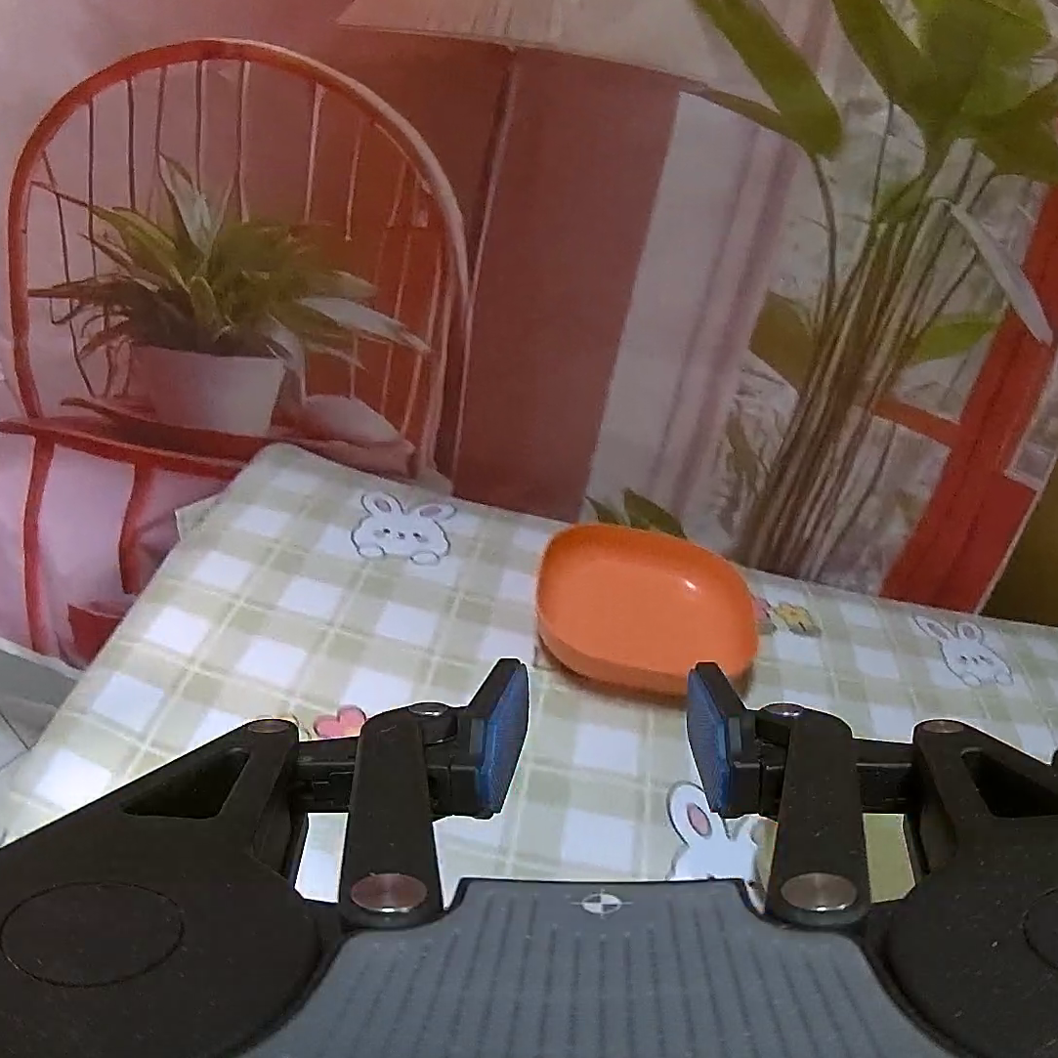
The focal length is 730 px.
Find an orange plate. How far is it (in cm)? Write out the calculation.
Pixel: (629, 609)
Opposite edges: (536, 592), (757, 629)
Size in the image = sqrt((757 - 536)^2 + (629 - 592)^2) = 224 px
Real size: about 14.9 cm
Depth = focal length * real size / size in the image = 730 * 14.9 / 224 = 48.6 cm
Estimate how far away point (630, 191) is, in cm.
46.3
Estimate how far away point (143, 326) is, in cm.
50.7
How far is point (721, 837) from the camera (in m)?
0.363
